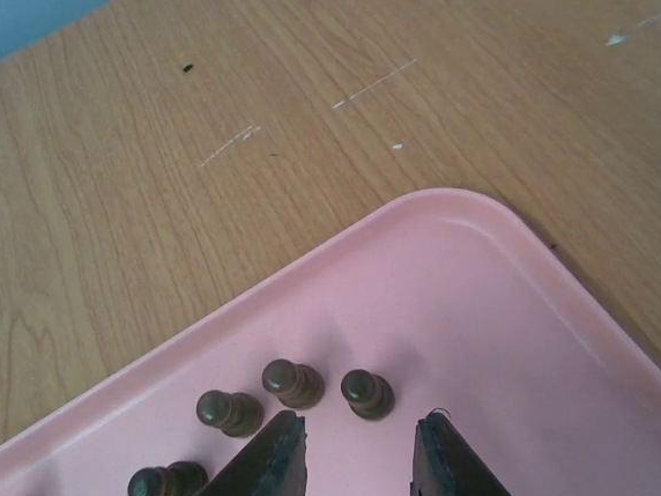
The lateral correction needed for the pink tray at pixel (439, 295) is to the right.
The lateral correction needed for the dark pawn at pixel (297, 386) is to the left.
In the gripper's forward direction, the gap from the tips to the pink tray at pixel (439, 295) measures 0.07 m.
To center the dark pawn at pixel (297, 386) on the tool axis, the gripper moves 0.02 m to the left and 0.02 m down.
